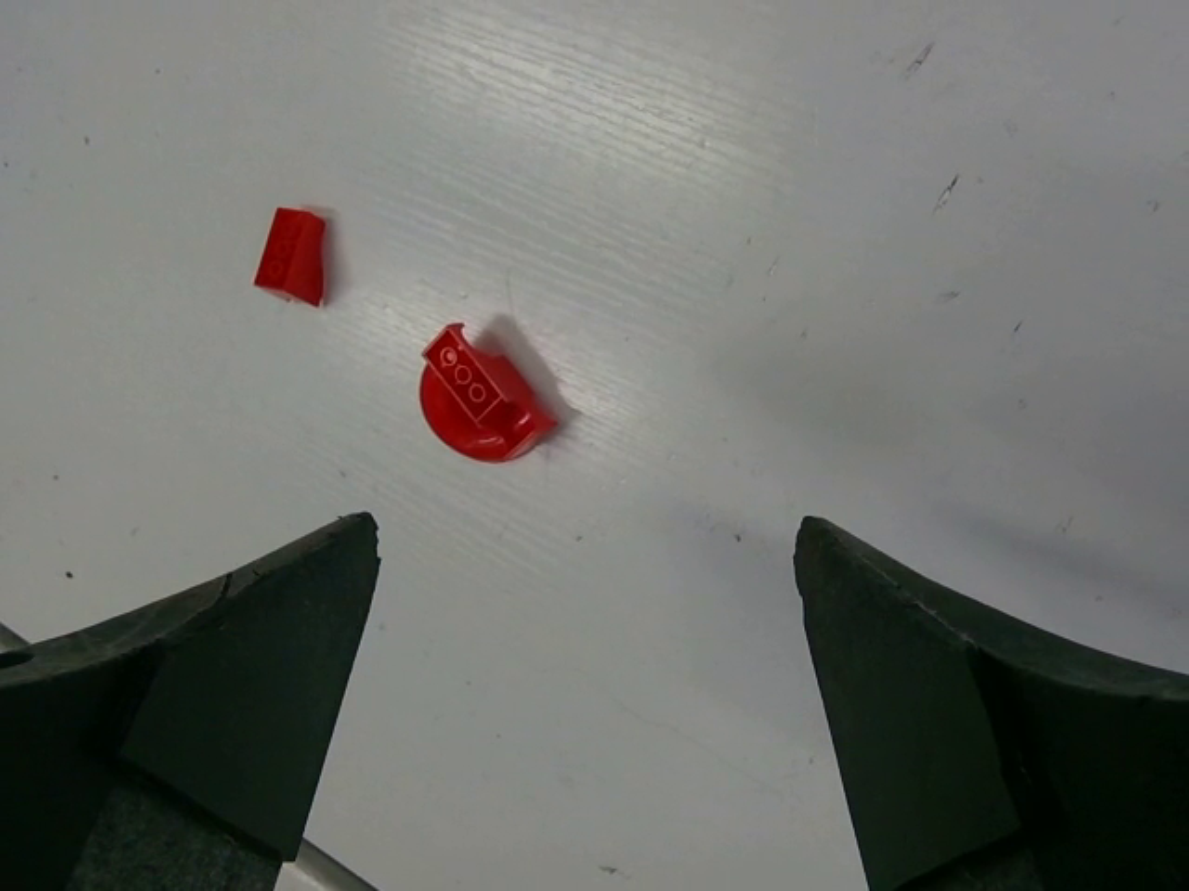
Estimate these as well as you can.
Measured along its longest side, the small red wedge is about 1.3 inches.
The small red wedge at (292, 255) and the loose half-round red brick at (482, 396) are 3.6 inches apart.
